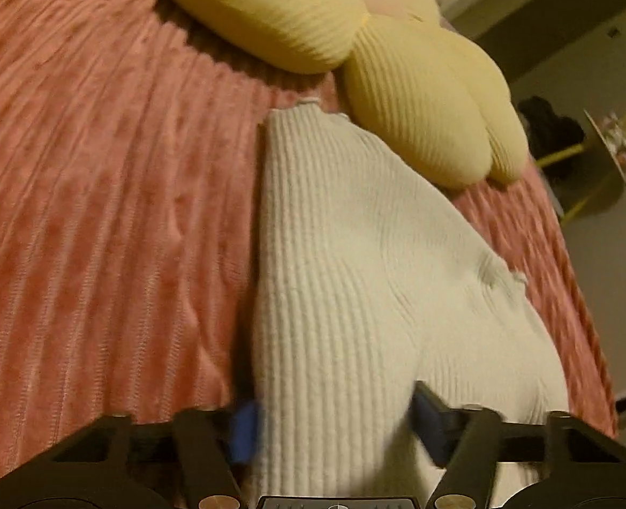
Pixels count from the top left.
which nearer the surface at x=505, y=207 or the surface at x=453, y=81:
the surface at x=453, y=81
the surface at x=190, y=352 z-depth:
13.7 centimetres
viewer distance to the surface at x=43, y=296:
11.3 centimetres
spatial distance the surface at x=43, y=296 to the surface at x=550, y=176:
236.7 centimetres
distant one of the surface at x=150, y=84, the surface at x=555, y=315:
the surface at x=555, y=315
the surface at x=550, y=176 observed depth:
195.0 centimetres
